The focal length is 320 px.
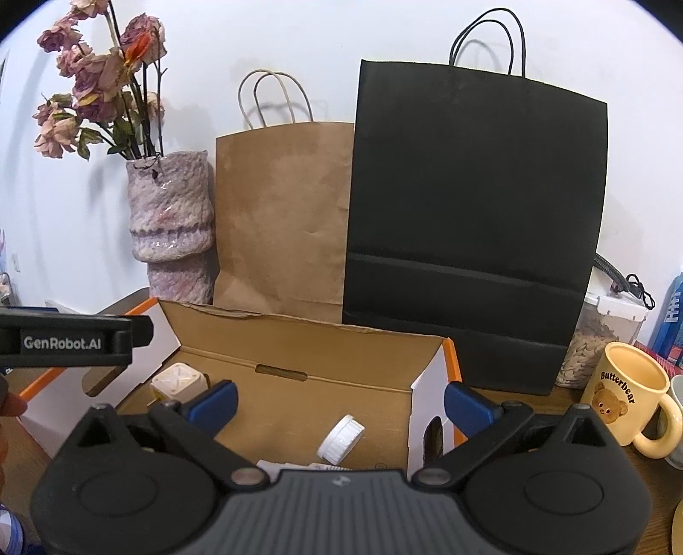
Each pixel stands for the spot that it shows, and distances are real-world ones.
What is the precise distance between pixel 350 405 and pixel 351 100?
0.38 metres

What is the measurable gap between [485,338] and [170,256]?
412 millimetres

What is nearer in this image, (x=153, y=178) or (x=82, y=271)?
(x=153, y=178)

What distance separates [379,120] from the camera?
263mm

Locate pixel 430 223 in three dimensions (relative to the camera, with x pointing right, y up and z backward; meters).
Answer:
(0.084, 0.081, -0.289)

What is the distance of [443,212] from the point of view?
0.28 metres

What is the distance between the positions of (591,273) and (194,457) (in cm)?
38.0

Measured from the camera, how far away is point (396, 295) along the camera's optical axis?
1.069 feet

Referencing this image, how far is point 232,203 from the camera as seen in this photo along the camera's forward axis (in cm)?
40.7

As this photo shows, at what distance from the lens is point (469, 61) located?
0.29 meters

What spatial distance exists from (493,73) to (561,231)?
0.17 meters

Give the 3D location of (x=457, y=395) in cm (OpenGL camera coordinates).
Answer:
(4.7, -3.6, -12.1)

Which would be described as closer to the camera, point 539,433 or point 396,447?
point 539,433

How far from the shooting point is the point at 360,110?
26.4 cm

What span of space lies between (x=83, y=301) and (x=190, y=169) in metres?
0.70

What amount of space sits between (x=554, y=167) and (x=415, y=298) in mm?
198

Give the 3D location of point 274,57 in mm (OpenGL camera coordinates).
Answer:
(-100, 366, -348)

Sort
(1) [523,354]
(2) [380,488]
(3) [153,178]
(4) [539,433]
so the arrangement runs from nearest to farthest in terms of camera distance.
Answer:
(2) [380,488], (4) [539,433], (1) [523,354], (3) [153,178]

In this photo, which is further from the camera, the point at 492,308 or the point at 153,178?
the point at 153,178

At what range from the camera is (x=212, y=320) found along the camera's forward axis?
1.113ft

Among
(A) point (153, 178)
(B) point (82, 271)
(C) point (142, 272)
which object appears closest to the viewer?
(A) point (153, 178)

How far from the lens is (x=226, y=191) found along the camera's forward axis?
409mm

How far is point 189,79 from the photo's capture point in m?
0.39
